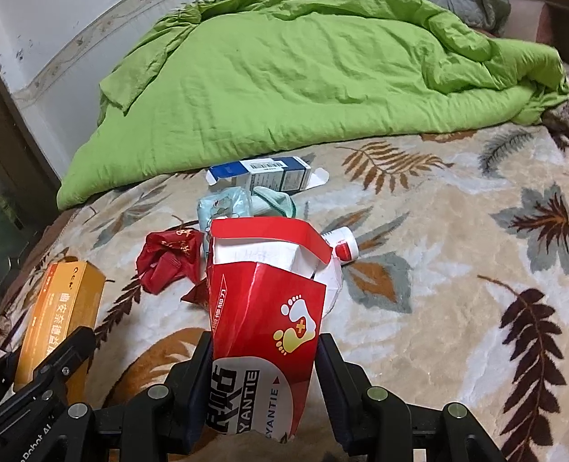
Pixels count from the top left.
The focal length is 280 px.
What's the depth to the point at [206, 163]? 48.5 cm
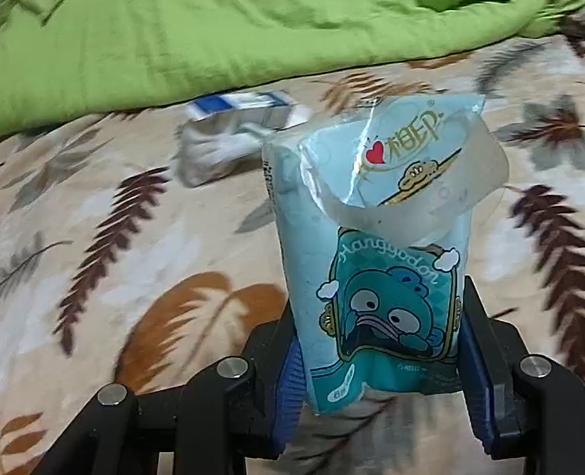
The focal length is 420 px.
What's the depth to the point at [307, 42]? 54.6 cm
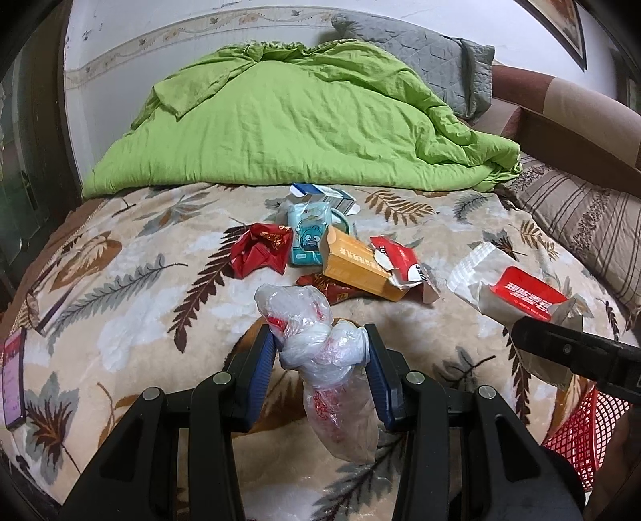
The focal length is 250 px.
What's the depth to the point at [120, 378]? 15.6 cm
